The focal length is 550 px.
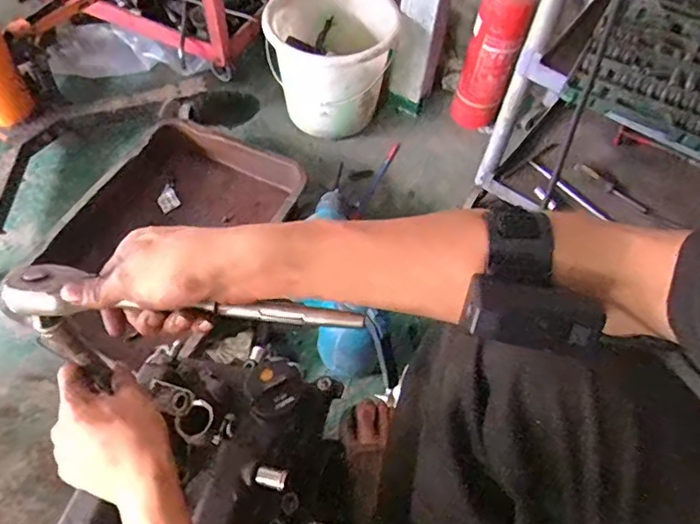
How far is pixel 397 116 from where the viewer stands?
1.653 m

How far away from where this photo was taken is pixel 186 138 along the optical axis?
1.451 meters

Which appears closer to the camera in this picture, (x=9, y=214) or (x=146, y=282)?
(x=146, y=282)

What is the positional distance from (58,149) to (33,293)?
1.248 m

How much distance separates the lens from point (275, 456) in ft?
1.756

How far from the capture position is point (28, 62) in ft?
4.472

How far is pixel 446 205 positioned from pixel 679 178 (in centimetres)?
62.4

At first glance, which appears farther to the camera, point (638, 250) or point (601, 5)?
point (601, 5)

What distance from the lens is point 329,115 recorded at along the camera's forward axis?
1.498 meters

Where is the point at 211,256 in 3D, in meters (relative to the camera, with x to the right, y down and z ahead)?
(-0.082, -0.003, 0.321)

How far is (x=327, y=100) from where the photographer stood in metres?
1.460

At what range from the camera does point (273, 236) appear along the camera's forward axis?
0.326 metres

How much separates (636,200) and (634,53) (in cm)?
43.5

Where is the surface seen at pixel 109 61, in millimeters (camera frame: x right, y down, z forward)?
(-762, -633, 1690)

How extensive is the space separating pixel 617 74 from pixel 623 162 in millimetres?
501

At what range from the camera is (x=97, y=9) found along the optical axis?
1677mm

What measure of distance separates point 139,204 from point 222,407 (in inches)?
37.89

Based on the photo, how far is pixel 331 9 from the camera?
4.929 feet

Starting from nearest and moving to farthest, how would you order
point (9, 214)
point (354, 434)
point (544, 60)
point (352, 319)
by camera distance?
1. point (352, 319)
2. point (354, 434)
3. point (544, 60)
4. point (9, 214)

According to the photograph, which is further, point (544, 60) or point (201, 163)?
point (201, 163)

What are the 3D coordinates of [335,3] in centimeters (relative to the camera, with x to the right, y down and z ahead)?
(-4.1, -72.1, 150.2)

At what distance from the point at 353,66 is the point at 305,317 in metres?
1.123

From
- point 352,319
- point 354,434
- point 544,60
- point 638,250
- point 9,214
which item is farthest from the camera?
point 9,214
